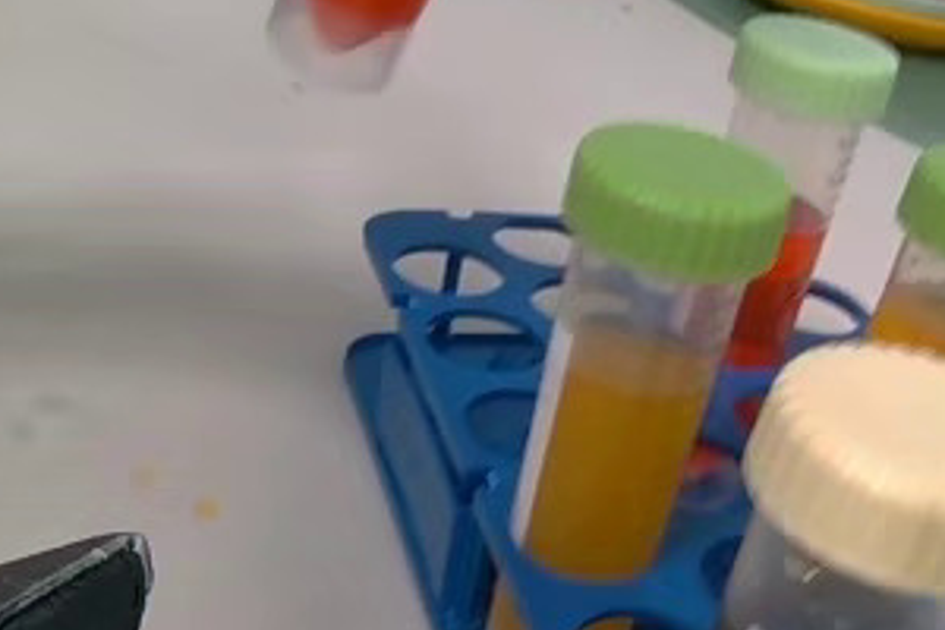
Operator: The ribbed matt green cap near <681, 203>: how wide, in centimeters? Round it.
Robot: about 3 centimetres
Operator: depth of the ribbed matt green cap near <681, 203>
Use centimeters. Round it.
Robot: about 18 centimetres
